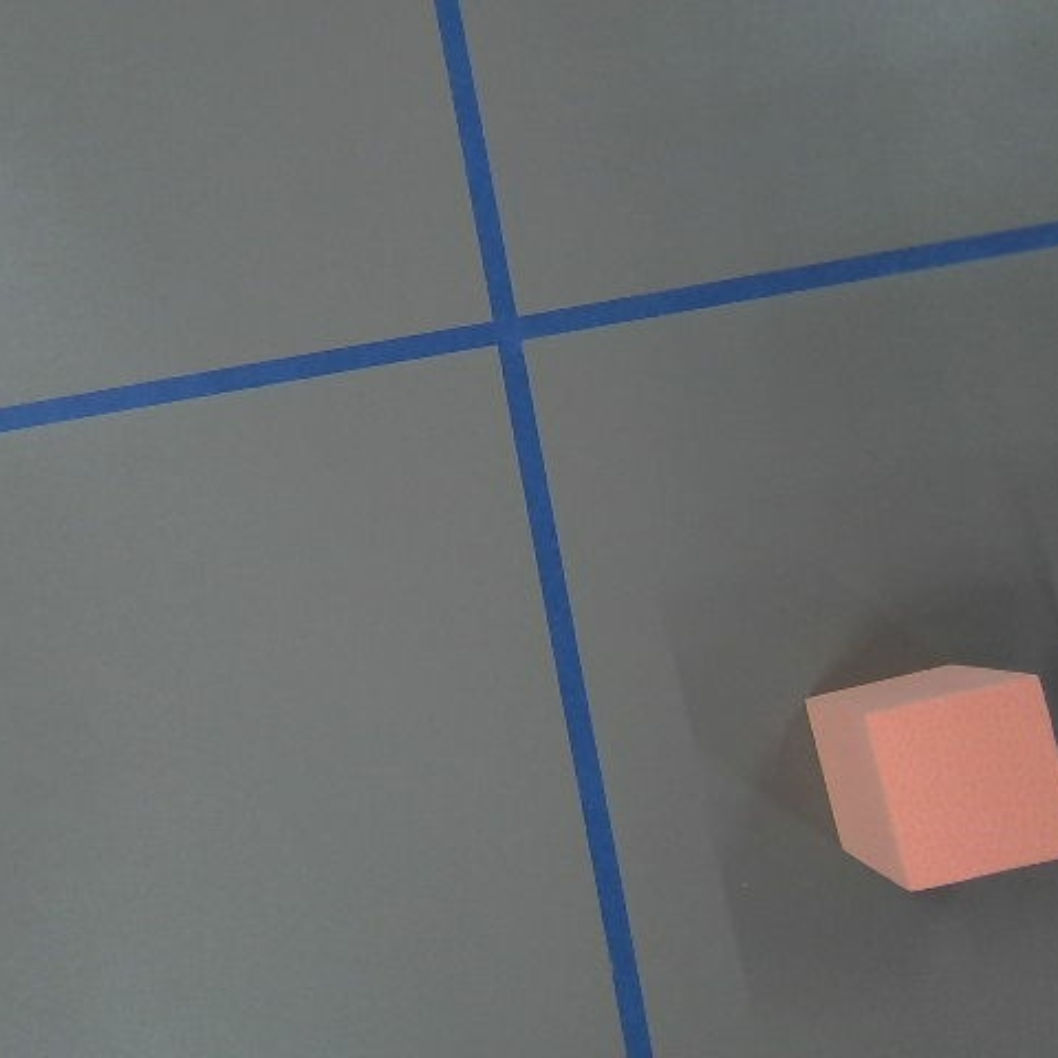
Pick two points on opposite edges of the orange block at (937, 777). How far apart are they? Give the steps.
Real size ~ 8.1 cm
Endpoints: (830, 803), (1057, 749)
Size in the image = sqrt((1057 - 830)**2 + (803 - 749)**2) = 233 px
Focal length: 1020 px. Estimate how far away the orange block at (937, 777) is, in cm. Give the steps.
Depth = focal length * real size / size in the image = 1020 * 8.1 / 233 = 35.5 cm
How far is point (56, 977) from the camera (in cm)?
40.3
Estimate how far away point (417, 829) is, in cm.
40.4
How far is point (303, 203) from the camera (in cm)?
42.1
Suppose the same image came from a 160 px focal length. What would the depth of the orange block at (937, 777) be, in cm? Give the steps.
Depth = focal length * real size / size in the image = 160 * 8.1 / 233 = 5.6 cm
